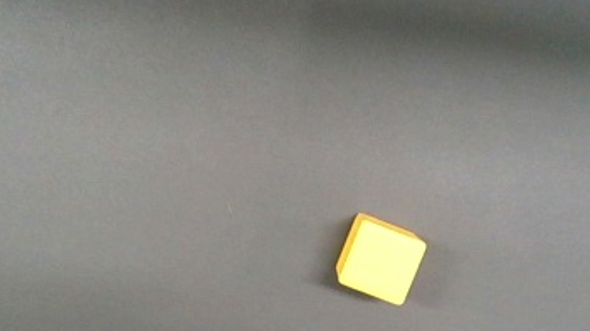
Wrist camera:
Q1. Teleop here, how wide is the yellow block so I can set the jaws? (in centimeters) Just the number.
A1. 5.4

